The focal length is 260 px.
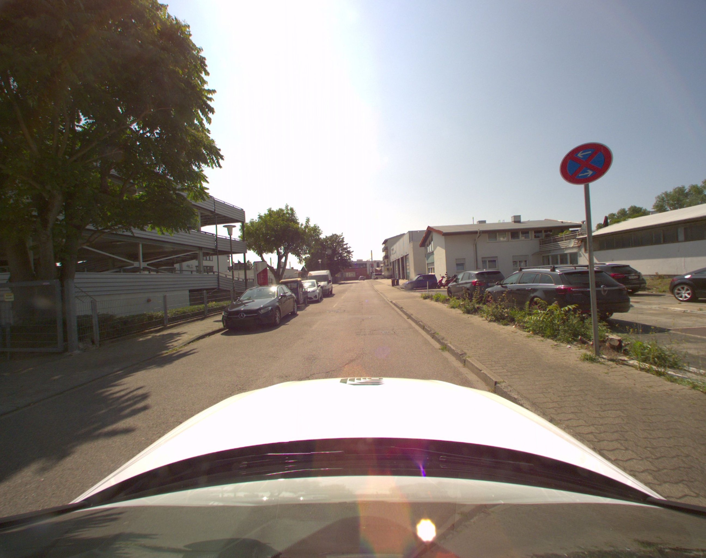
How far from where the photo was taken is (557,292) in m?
6.81

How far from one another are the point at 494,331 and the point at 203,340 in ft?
24.8

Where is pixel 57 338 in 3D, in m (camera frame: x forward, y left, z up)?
(7.12, 8.08, -1.63)

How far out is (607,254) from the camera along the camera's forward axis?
64.9ft

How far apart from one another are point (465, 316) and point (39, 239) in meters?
12.5

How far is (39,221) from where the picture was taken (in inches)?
285

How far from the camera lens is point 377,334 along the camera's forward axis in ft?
22.9

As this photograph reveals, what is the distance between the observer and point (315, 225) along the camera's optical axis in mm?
30290

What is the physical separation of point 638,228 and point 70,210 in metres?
28.3

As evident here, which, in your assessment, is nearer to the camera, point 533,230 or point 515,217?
point 533,230

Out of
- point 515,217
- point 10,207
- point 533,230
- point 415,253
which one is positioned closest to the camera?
point 10,207

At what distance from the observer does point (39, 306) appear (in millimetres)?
7464

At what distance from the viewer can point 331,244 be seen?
6694 centimetres

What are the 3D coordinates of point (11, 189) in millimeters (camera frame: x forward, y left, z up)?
(6781, 8902, 2232)

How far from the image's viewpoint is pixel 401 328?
777cm

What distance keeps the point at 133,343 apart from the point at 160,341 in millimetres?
680

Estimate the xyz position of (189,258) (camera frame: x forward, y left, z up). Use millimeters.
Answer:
(26308, 16769, 1826)

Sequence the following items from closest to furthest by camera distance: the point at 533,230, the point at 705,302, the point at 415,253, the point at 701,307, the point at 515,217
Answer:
the point at 701,307, the point at 705,302, the point at 533,230, the point at 515,217, the point at 415,253

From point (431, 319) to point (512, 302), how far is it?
2269mm

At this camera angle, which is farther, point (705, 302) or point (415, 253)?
point (415, 253)

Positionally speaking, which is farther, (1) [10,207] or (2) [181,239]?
(2) [181,239]

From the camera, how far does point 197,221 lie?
983 centimetres

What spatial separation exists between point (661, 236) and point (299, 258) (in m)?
29.5
